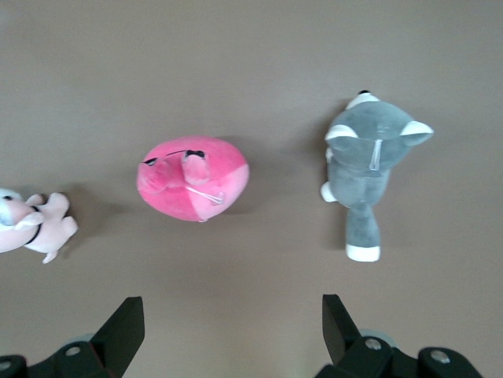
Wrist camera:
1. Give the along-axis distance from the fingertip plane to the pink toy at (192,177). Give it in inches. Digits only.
10.4
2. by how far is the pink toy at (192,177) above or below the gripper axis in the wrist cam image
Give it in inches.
1.9 up
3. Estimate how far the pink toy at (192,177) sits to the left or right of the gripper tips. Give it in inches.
2.8 to the left
